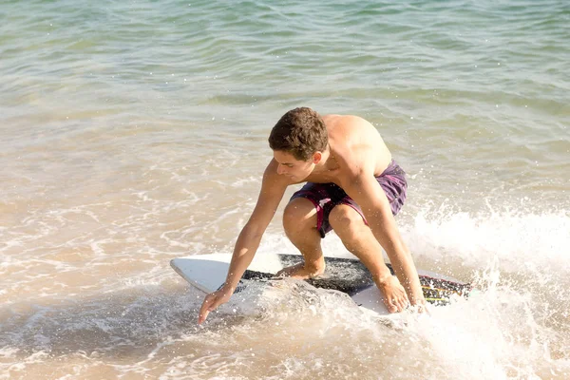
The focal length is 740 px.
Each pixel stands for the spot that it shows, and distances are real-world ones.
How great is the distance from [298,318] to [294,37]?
8.50 metres

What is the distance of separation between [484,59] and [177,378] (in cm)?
814

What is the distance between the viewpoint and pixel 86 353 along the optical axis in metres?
4.23

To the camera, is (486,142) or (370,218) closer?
(370,218)

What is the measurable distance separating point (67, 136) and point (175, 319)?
4.29 m

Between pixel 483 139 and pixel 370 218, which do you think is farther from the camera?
pixel 483 139

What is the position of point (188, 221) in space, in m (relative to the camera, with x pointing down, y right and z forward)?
(0.27, -0.81, 6.24)

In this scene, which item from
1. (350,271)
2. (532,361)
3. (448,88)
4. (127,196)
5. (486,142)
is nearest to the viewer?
(532,361)

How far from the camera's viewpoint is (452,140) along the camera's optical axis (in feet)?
26.5

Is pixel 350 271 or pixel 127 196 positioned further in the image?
pixel 127 196

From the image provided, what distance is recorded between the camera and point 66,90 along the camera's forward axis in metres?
10.2

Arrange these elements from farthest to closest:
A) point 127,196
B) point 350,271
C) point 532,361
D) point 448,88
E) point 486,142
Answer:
point 448,88 → point 486,142 → point 127,196 → point 350,271 → point 532,361

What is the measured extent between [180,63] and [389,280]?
7.77 m

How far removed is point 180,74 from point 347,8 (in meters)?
4.41

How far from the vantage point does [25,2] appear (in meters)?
16.1

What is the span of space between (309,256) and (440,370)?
1.18 metres

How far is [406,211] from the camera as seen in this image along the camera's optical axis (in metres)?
6.52

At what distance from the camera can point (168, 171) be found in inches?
287

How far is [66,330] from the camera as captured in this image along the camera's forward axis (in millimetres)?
4504

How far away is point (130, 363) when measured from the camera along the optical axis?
163 inches

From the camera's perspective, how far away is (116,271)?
5.34 meters

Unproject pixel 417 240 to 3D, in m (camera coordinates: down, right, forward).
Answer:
(0.41, 1.06, 5.92)

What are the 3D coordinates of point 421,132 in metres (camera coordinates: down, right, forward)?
(-0.64, 1.52, 8.27)
